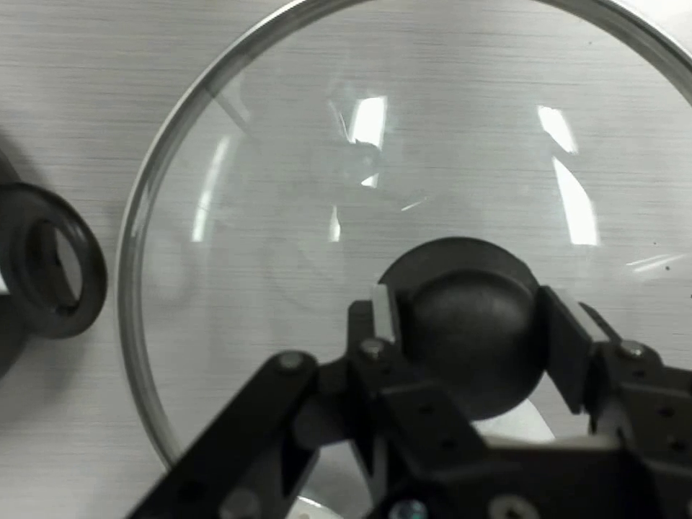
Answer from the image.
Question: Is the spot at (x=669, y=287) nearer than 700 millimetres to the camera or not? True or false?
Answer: true

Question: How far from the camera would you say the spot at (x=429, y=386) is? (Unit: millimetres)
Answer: 104

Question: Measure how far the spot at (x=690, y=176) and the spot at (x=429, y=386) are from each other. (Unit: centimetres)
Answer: 35.1

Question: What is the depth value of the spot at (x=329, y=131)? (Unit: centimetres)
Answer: 35.6

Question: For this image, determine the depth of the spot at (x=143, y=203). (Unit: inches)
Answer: 8.2

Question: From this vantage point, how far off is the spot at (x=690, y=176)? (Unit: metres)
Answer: 0.360

